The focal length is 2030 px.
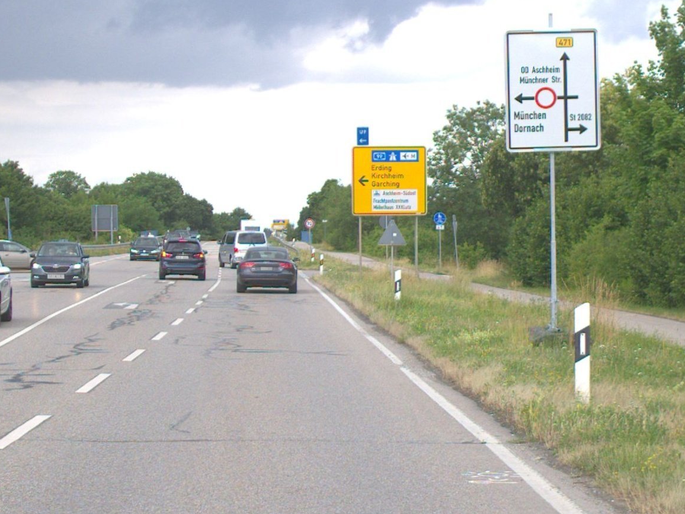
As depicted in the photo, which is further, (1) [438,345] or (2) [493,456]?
(1) [438,345]

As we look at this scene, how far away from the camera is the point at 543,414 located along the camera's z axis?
1636 centimetres

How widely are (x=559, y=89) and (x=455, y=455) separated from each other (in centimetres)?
1295

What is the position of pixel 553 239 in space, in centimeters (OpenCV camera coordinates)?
(718, -59, 6933)

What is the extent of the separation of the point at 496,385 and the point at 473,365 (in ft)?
10.1

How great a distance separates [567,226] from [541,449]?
5458 centimetres

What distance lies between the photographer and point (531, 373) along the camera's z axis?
69.6ft

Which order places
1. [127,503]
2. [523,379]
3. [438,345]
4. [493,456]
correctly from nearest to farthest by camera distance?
[127,503]
[493,456]
[523,379]
[438,345]

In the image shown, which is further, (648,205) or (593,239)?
(593,239)

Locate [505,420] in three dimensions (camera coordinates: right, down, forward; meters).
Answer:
(1.43, 1.43, 17.89)

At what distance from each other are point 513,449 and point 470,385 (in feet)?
24.7

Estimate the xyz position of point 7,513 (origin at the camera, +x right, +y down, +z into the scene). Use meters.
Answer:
(-1.87, 1.43, 11.30)

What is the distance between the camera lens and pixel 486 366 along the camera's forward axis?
23171 mm

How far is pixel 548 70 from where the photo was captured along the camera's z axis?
26941mm

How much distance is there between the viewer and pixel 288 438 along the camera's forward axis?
15.9 meters

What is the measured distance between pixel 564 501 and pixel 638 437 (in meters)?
1.77

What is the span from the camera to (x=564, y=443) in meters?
14.9

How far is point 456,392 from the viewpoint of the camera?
2166 cm

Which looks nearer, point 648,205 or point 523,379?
point 523,379

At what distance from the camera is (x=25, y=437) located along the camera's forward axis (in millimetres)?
15545

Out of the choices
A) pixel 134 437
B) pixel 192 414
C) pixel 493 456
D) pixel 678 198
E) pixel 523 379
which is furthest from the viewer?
pixel 678 198

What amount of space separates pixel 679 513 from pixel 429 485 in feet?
6.84

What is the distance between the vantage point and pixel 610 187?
6543 centimetres
